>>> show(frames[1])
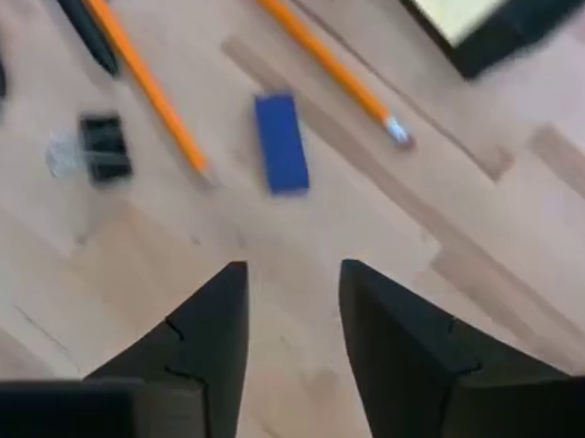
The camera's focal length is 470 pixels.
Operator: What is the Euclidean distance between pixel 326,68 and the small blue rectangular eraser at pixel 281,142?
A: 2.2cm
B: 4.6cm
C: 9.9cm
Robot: B: 4.6cm
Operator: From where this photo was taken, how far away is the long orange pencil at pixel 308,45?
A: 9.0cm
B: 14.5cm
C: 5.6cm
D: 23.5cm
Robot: D: 23.5cm
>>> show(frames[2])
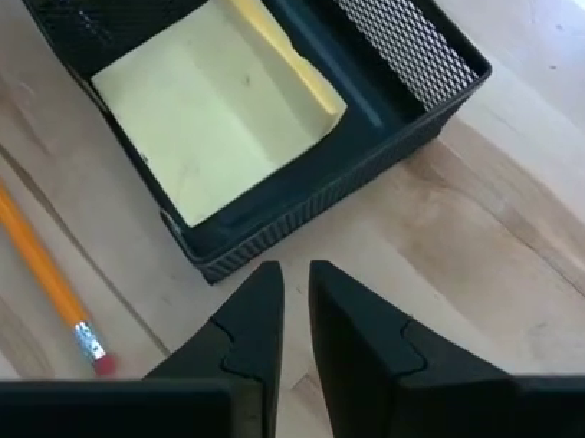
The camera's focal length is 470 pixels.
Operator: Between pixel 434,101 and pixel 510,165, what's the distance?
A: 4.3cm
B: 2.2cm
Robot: A: 4.3cm
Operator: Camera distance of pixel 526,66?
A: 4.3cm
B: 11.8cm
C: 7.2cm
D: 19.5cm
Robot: D: 19.5cm
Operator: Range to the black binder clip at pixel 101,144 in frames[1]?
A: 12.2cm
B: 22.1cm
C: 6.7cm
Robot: B: 22.1cm
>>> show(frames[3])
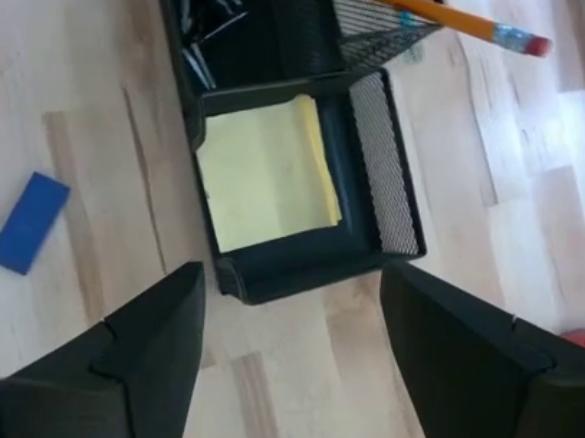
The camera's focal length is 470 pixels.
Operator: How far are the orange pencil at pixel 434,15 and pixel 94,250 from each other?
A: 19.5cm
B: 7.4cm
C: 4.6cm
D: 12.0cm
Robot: A: 19.5cm
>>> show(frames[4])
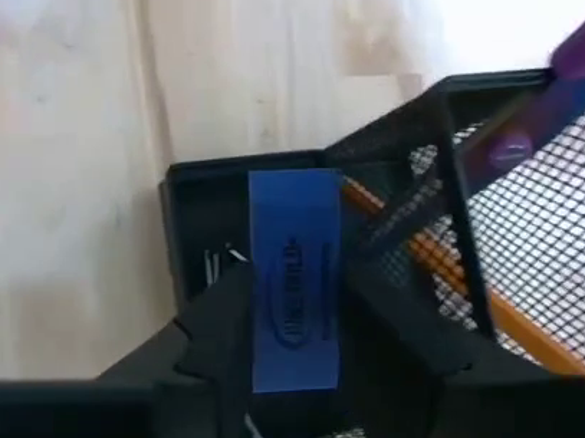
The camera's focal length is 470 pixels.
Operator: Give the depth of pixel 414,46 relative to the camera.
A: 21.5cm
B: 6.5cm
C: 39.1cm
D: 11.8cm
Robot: A: 21.5cm
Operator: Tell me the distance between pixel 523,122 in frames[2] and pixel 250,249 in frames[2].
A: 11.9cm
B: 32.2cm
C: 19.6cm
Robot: A: 11.9cm
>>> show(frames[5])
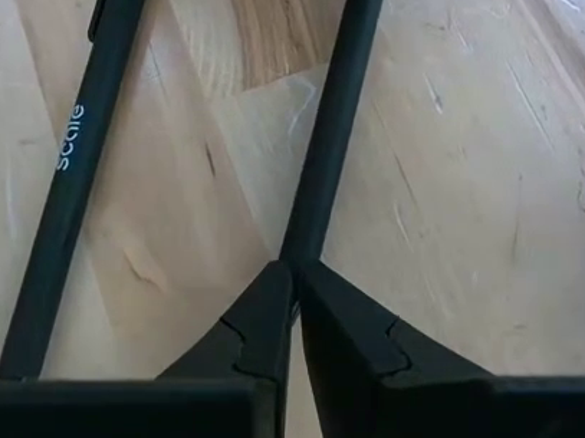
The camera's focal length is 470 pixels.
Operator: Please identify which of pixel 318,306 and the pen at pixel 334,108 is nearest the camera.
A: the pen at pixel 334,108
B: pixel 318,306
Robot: B: pixel 318,306
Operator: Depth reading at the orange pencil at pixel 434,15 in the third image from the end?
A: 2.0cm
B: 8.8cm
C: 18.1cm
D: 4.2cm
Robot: C: 18.1cm
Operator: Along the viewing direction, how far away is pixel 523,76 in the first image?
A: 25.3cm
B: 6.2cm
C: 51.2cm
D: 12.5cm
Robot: A: 25.3cm
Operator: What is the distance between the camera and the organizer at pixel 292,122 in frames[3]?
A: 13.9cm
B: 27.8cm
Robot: B: 27.8cm
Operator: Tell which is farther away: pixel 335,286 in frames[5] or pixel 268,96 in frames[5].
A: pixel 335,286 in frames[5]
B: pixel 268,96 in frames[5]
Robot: B: pixel 268,96 in frames[5]
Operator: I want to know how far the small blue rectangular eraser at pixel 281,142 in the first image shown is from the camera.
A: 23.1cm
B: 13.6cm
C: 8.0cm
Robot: A: 23.1cm
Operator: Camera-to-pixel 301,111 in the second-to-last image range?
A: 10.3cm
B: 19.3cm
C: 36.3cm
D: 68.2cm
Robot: B: 19.3cm
